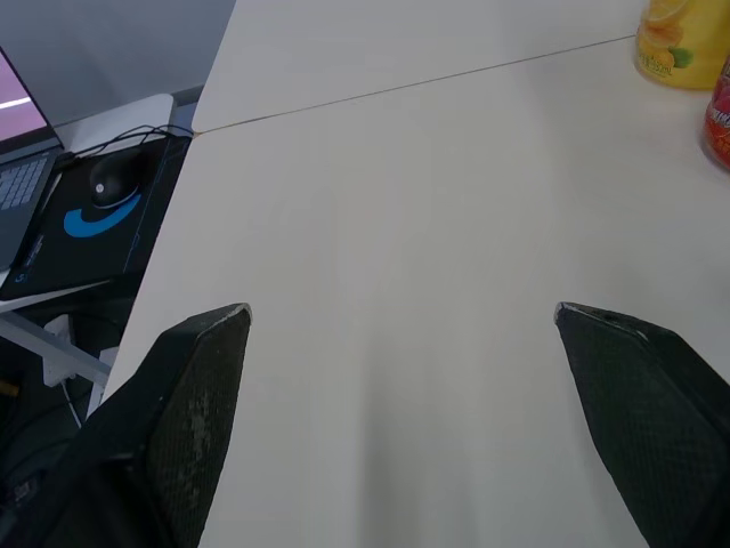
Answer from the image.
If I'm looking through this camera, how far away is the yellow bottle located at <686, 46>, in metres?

Looks like 0.224 m.

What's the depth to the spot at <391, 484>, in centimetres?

Looks like 16.3 cm.

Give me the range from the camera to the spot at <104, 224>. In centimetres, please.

I'd say 58.5 cm.

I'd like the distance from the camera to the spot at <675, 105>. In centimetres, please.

Roughly 23.5 cm from the viewpoint.

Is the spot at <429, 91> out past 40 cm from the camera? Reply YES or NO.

NO

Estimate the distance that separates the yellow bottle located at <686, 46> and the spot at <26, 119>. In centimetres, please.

Roughly 81.7 cm in a straight line.

